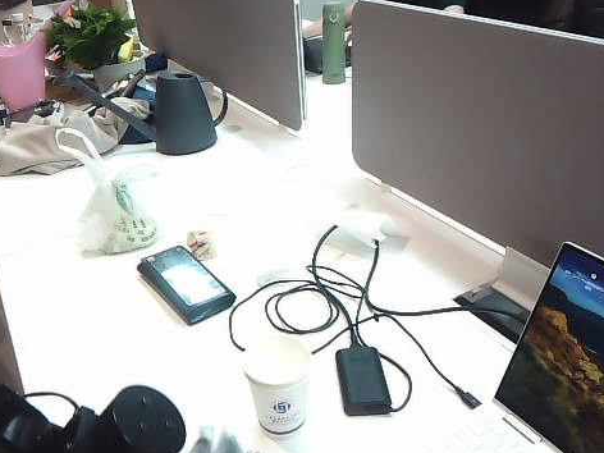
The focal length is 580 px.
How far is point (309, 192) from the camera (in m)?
1.142
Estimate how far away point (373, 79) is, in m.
1.033
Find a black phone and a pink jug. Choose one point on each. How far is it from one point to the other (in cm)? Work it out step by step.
Black phone: at (174, 271), depth ≈ 89.9 cm
Pink jug: at (15, 67), depth ≈ 152.9 cm
Difference in the image plane ≈ 70.1 cm
Depth difference = 152.9 - 89.9 = 63.0 cm
Straight-line distance = √(difference in the image plane² + depth difference²) = √(70.1² + 63.0²) = 94.2 cm
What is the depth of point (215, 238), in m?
1.018
